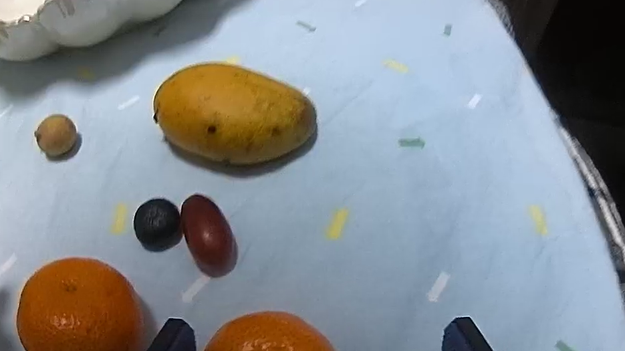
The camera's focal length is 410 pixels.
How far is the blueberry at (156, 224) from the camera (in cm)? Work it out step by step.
True size ≈ 2.1 cm
Edge pixels: (155, 198), (158, 250)
Size in pixels = √((158 - 155)² + (250 - 198)²) = 52 px
Distance from the camera = focal length × true size / size in pixels = 410 × 2.1 / 52 = 16.6 cm
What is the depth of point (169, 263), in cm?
15.9
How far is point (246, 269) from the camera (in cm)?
16.0
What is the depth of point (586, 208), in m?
0.176
